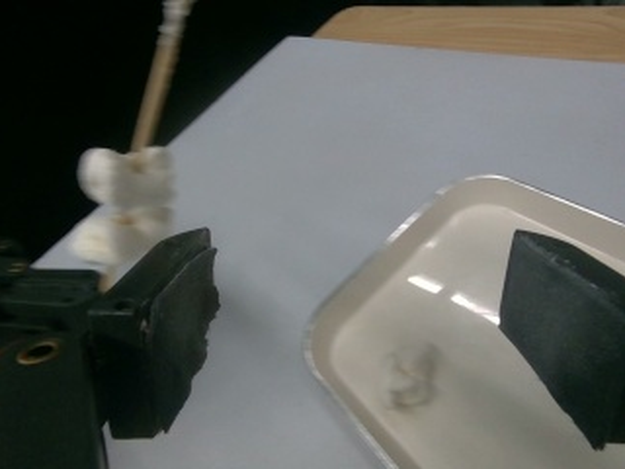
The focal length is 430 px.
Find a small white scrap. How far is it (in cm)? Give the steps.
Pixel: (409, 364)
Edges: (409, 346), (409, 405)
Size in the image = 405 - 346 = 59 px
Physical size: about 2.8 cm
Distance from the camera = focal length * physical size / size in the image = 430 * 2.8 / 59 = 20.4 cm
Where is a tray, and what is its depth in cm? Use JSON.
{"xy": [418, 298], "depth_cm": 23.1}
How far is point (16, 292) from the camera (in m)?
0.165
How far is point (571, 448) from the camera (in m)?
0.164
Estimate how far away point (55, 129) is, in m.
0.777
